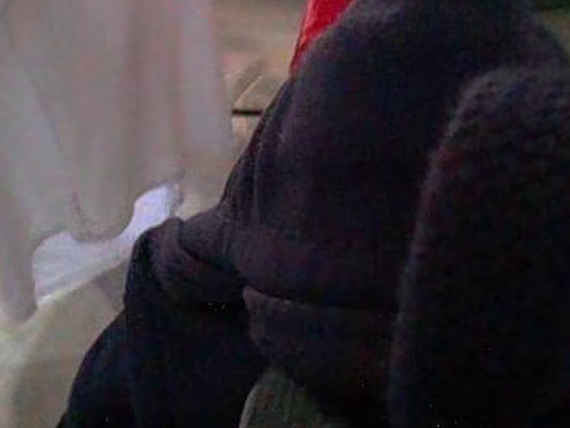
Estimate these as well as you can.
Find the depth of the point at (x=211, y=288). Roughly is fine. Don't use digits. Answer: nine centimetres
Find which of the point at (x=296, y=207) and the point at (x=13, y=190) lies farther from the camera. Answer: the point at (x=13, y=190)
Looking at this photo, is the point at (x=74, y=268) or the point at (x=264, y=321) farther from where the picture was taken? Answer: the point at (x=74, y=268)
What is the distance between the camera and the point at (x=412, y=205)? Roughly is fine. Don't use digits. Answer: six centimetres
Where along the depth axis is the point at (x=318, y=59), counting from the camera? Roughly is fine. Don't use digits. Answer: seven centimetres
